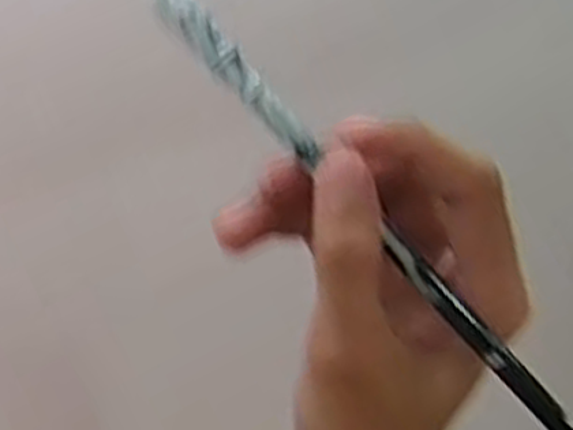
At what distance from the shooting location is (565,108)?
1235mm

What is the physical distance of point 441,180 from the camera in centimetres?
28.3

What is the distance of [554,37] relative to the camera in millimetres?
1159

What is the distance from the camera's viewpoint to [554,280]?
4.650 feet

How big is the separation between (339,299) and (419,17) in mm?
1086

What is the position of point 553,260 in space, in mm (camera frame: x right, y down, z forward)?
(384, 66, 1408)

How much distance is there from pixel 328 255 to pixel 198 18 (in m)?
0.080

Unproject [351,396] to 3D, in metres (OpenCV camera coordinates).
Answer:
(0.019, 0.054, 0.289)

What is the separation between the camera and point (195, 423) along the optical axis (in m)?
0.529

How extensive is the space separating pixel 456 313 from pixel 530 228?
1.151m

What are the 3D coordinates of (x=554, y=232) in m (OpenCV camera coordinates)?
(0.379, 0.026, 1.385)

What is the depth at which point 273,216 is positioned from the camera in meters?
0.296

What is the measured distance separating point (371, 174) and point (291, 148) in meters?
0.026

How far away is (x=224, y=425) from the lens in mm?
535

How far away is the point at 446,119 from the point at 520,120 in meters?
0.114

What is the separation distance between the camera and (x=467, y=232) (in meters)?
0.288

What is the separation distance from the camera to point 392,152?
28.3 cm
